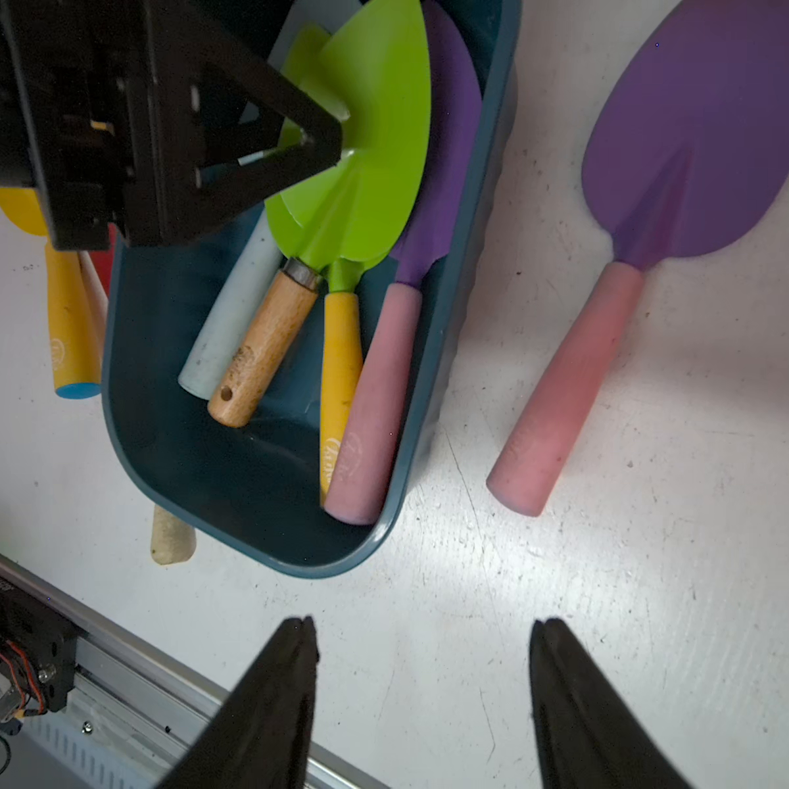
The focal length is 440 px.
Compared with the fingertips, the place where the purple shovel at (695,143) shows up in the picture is higher.
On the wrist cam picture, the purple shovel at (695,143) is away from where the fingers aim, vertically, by 92 millimetres up.
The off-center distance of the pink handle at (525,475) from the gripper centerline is 36 millimetres to the right.
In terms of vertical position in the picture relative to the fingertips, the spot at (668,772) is further down.
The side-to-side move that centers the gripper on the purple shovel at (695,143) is 104 millimetres to the right.
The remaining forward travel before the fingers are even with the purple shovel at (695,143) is 138 millimetres.
